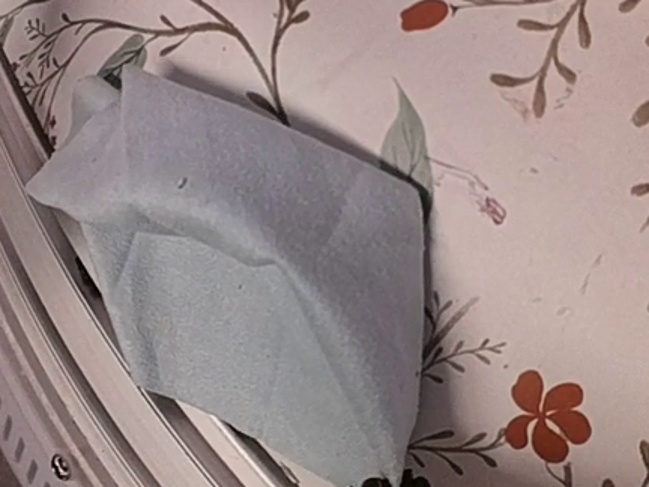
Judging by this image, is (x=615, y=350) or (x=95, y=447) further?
(x=95, y=447)

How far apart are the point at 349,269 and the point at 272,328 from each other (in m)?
0.027

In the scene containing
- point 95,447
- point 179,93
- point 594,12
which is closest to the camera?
point 594,12

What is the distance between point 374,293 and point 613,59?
0.064 m

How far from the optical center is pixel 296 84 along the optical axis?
0.372 feet

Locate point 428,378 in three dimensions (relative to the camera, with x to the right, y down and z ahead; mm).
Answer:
(21, 27, 100)

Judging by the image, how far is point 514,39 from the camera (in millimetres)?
90

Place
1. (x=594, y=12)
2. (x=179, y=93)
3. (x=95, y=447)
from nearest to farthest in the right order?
(x=594, y=12), (x=179, y=93), (x=95, y=447)

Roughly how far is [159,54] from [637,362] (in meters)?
0.141

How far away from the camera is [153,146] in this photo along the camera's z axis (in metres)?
0.107

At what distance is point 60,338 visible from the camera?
16.4 cm

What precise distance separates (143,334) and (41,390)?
7.2cm

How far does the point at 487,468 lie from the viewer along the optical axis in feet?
0.311

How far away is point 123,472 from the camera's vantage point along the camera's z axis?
14.8cm

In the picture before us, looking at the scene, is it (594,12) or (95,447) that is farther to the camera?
(95,447)

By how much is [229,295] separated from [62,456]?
10.8 centimetres

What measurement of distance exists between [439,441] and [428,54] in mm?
80

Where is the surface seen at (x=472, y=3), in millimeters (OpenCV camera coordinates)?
(29, -49, 94)

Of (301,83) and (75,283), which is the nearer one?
(301,83)

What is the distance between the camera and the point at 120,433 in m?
0.149

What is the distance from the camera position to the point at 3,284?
18.0 cm

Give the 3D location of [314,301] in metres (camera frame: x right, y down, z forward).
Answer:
(-0.002, 0.011, 0.096)

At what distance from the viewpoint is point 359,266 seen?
9.6cm
